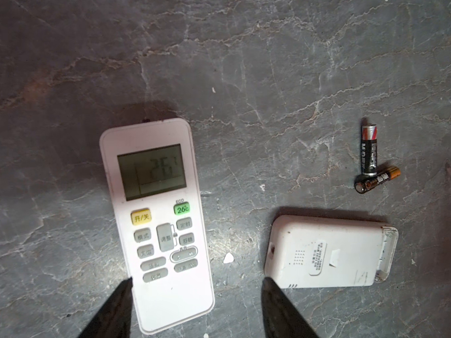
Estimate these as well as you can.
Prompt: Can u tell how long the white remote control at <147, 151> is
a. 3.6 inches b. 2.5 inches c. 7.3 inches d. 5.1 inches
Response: d

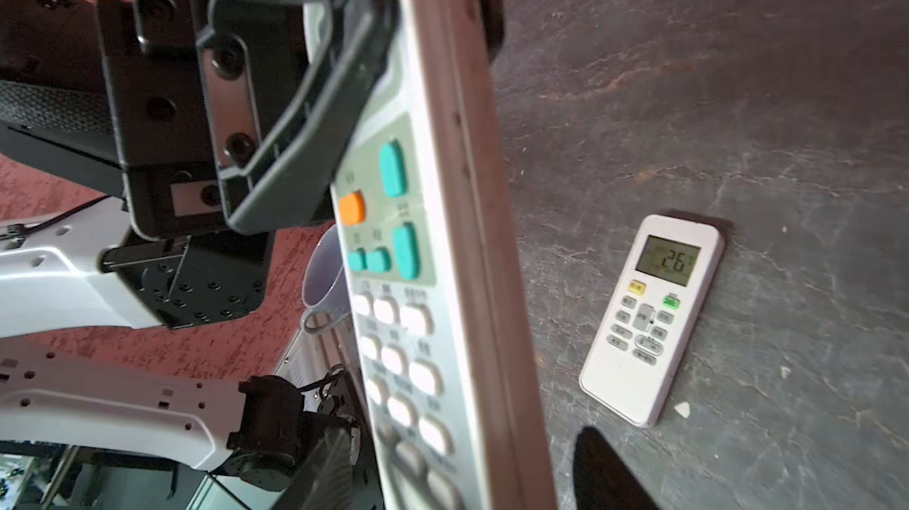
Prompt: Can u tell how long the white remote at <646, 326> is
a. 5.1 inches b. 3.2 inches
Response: a

